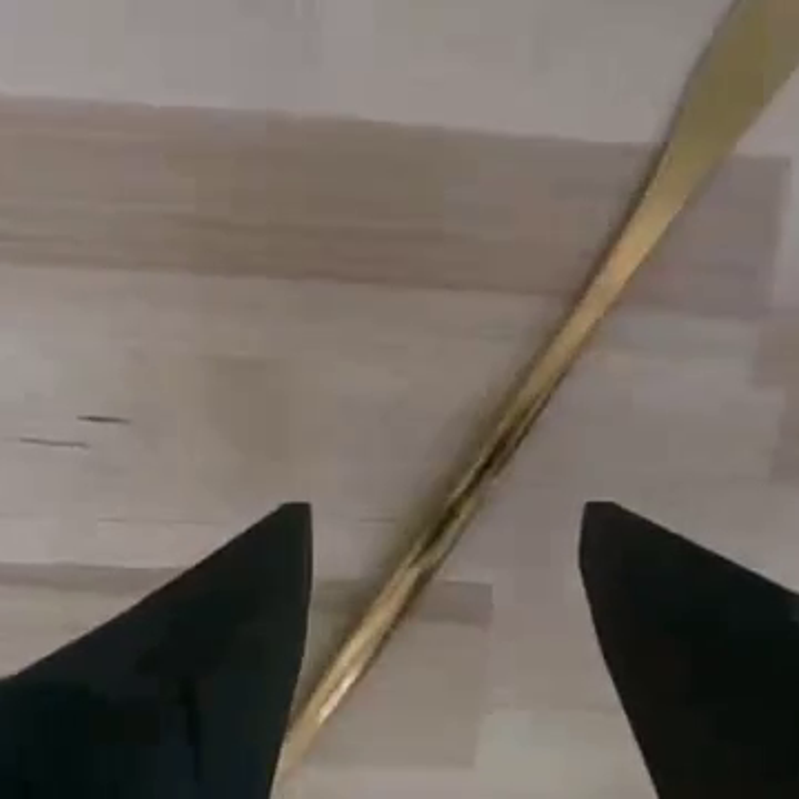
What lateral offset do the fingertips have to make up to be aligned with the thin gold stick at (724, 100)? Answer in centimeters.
Something like 5.2 centimeters right.
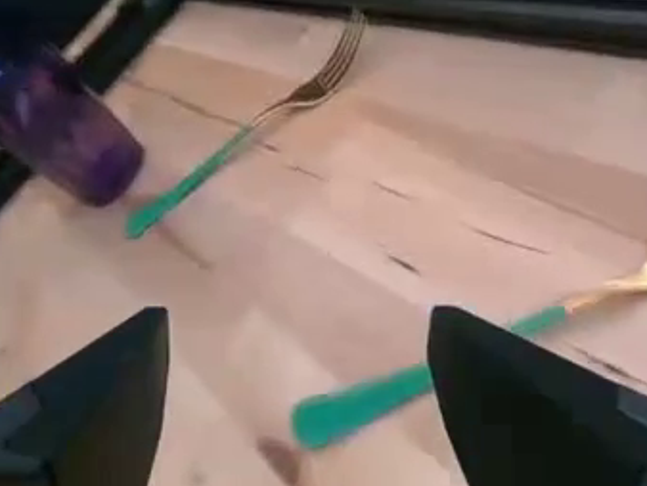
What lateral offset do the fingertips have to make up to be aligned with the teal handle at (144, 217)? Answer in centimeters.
Something like 7.4 centimeters left.
